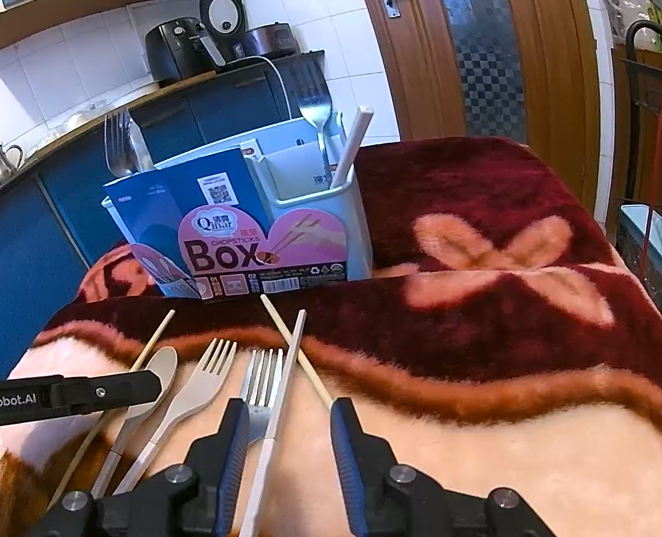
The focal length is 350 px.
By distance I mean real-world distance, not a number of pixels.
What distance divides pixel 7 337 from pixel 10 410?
0.681 m

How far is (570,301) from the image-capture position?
183mm

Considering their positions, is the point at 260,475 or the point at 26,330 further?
the point at 26,330

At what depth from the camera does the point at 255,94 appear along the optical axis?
1.080 meters

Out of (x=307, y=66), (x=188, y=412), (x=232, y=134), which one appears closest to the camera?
(x=188, y=412)

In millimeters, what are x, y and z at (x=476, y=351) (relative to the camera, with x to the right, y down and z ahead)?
(78, 42, 172)

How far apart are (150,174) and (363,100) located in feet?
4.713

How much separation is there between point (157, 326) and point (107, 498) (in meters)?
0.209

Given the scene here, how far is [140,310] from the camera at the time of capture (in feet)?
0.903

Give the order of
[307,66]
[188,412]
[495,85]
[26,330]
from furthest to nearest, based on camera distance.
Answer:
[307,66] > [495,85] > [26,330] > [188,412]

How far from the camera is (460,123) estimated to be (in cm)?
128.2

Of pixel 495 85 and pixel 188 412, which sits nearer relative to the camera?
pixel 188 412

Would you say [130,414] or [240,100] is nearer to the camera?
[130,414]

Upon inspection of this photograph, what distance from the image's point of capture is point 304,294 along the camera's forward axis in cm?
24.6

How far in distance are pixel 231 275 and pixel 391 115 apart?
140.3cm

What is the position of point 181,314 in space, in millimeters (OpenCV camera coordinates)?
(-116, 34, 255)

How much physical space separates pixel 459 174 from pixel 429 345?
0.247 m

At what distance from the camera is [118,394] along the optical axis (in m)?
0.153

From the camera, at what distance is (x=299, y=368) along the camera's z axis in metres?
0.188

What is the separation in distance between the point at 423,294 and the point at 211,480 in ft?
0.570

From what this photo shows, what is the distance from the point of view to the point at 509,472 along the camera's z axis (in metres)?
0.115

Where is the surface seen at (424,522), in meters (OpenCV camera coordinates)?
(0.022, 0.052, 0.058)

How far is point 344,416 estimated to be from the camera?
106mm
